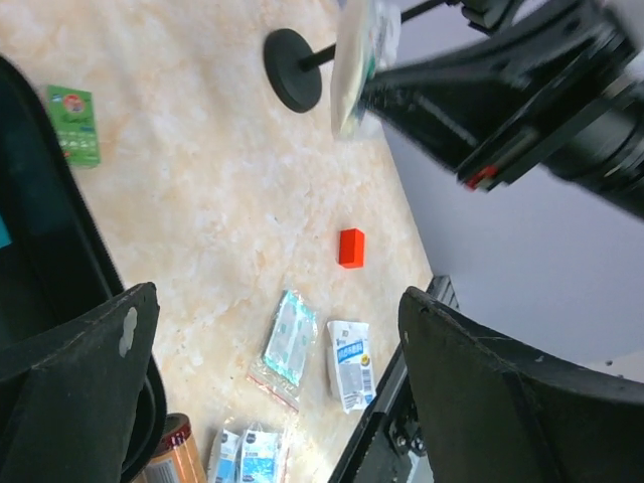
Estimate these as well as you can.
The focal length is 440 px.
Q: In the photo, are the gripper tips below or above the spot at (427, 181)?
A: below
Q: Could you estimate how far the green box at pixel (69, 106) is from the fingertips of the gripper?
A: about 25.8 cm
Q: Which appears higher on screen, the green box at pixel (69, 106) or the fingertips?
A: the green box at pixel (69, 106)
